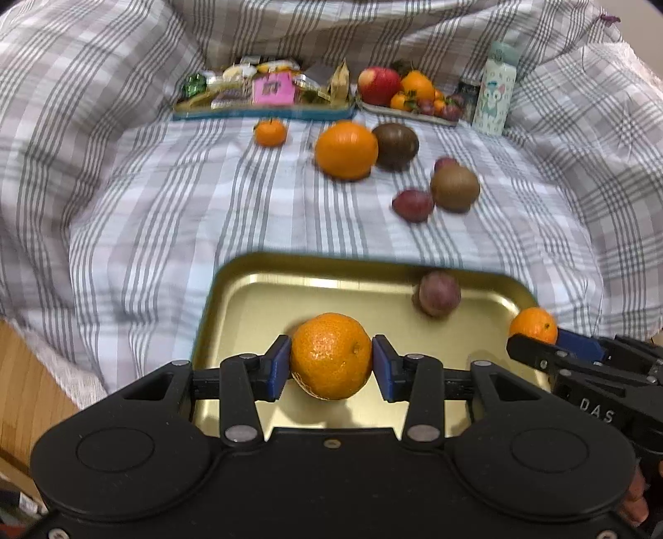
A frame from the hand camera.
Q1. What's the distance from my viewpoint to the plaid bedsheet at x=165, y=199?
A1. Approx. 0.315 meters

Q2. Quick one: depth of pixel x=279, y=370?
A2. Approx. 0.114 meters

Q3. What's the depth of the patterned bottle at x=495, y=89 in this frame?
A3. Approx. 0.446 meters

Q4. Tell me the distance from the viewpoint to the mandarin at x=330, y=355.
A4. Approx. 0.131 meters

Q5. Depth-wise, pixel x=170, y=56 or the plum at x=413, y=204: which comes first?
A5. The plum at x=413, y=204

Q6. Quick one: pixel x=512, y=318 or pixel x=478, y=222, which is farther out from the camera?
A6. Pixel x=478, y=222

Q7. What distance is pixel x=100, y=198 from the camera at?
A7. Approx. 0.312 meters

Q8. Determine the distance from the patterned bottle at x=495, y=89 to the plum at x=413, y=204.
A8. Approx. 0.372 meters

